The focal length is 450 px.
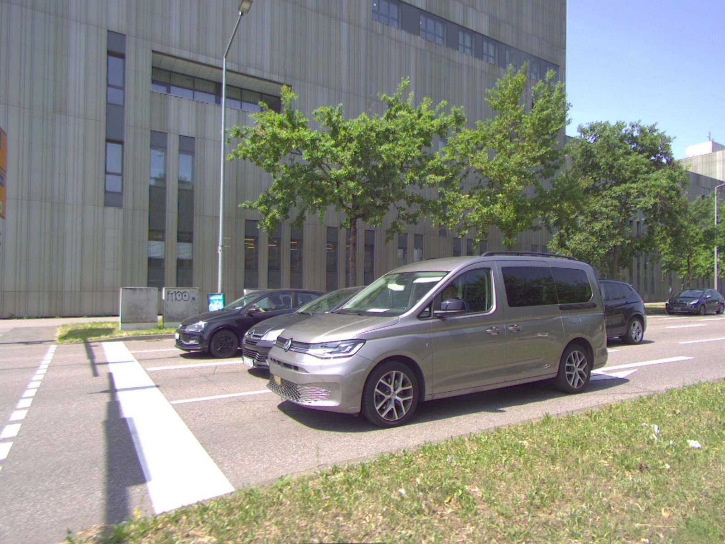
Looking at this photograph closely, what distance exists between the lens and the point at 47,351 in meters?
10.1

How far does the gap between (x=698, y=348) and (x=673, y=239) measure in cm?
2198

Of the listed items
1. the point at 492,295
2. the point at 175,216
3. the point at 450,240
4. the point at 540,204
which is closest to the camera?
the point at 492,295

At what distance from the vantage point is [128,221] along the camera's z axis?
2046cm

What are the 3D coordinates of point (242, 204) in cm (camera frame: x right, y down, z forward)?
(-518, -280, 1906)

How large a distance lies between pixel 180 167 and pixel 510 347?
22.6m

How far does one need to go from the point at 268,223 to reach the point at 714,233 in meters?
34.0

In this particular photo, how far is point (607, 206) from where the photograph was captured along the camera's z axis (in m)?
27.1

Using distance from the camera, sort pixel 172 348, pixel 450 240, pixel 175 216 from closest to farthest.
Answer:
pixel 172 348 < pixel 175 216 < pixel 450 240

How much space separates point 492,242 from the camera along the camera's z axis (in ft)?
110

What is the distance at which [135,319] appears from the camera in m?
14.5

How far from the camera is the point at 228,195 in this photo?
75.5ft

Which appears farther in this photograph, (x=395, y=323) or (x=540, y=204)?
(x=540, y=204)

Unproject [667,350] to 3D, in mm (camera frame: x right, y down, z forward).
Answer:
(6613, 1641, 9901)

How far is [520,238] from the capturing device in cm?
3534

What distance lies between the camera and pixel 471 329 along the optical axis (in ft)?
16.7

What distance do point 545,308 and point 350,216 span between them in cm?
1379

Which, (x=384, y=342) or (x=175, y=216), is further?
(x=175, y=216)

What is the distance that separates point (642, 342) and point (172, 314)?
1399 centimetres

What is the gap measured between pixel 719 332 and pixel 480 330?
12.9 meters

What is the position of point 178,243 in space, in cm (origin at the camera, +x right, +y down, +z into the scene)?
(-913, -136, 2180)

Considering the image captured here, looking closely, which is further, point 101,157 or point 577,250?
point 577,250

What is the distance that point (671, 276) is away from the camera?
48.1 meters
